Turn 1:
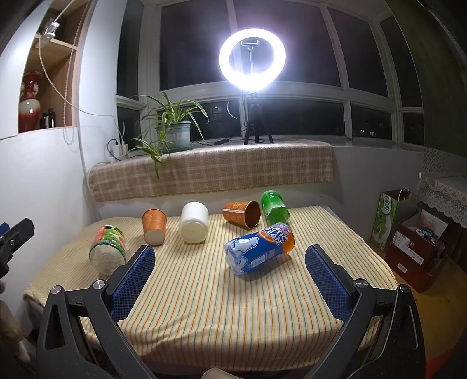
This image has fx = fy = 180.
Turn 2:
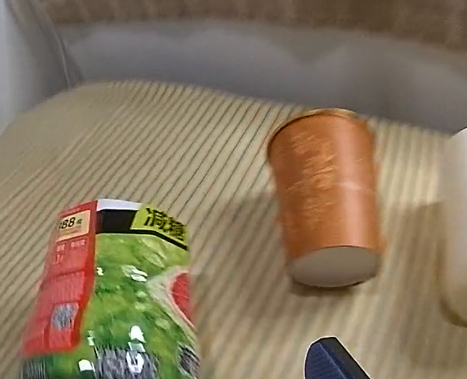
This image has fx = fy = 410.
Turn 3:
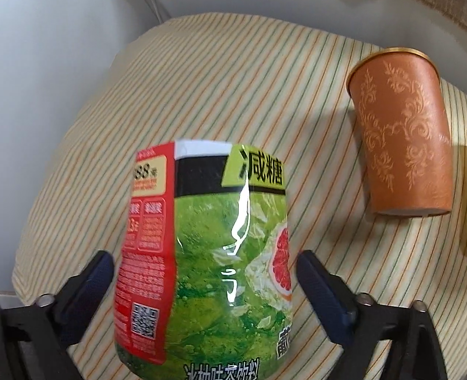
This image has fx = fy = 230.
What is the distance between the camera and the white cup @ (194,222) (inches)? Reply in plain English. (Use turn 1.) 15.0 in or so.
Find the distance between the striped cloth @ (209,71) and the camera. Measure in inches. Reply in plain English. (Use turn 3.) Its depth is about 7.5 in.
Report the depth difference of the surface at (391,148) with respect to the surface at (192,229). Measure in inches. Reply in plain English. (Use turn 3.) 0.8 in more distance.
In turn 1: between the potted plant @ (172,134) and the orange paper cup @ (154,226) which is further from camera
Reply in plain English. My answer is the potted plant.
